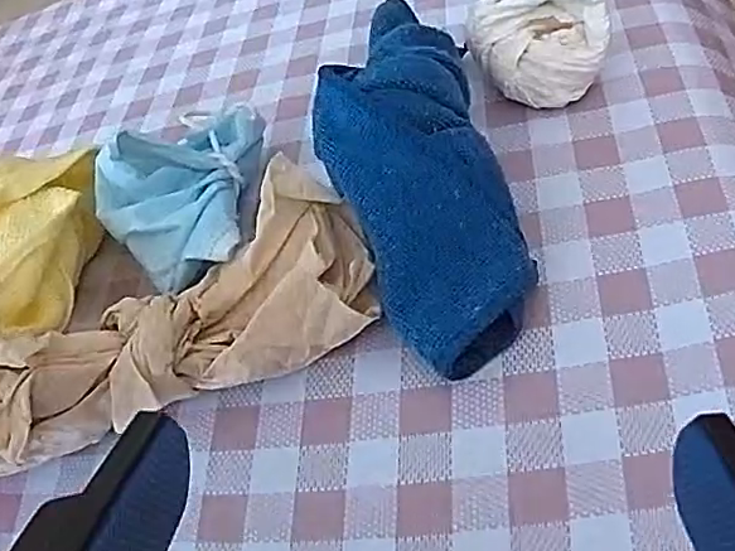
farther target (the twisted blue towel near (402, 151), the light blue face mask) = the light blue face mask
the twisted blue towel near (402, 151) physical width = 4.3 cm
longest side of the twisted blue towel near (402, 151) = 10.3 cm
